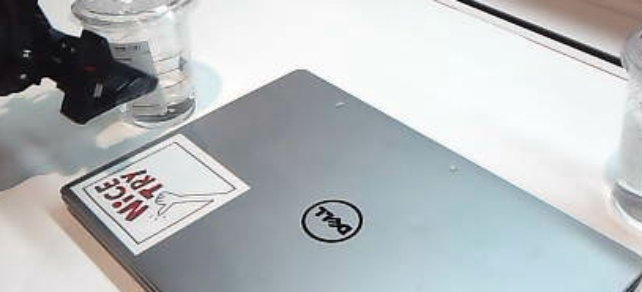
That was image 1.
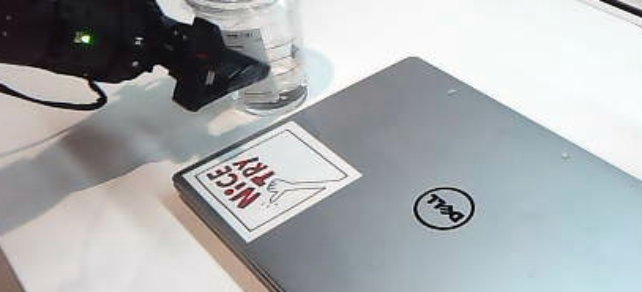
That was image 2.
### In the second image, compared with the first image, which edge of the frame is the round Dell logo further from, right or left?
left

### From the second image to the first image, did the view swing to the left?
no

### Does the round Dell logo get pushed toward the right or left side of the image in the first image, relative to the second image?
left

